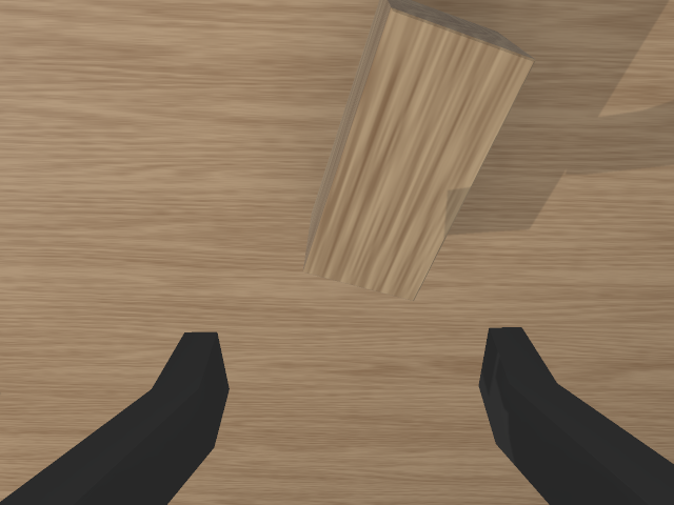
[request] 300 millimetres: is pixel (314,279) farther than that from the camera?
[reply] No.
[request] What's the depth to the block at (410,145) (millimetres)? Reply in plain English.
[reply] 142 millimetres from the camera.
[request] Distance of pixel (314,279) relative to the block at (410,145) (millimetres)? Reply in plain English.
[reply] Around 97 millimetres.
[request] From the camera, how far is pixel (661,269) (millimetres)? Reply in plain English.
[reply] I'd say 216 millimetres.
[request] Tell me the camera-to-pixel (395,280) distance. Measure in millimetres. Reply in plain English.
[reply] Its depth is about 169 millimetres.
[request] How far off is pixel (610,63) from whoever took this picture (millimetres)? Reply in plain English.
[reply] Its depth is about 169 millimetres.
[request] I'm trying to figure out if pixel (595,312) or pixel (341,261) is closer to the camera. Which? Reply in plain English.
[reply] Pixel (341,261) is closer to the camera.
